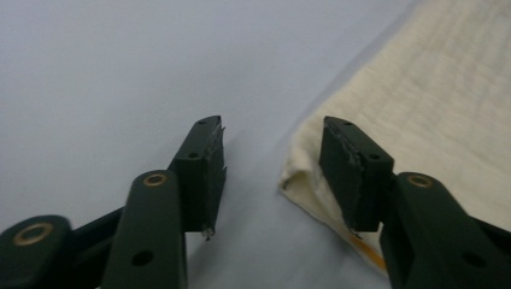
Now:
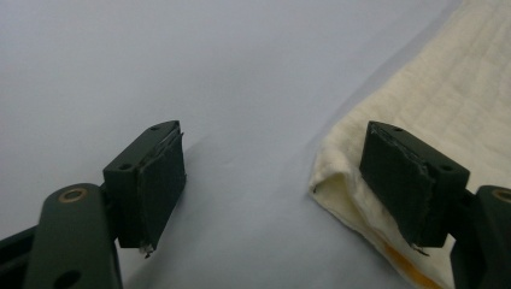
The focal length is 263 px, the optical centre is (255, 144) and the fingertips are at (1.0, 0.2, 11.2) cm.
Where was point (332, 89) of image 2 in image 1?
[306, 86]
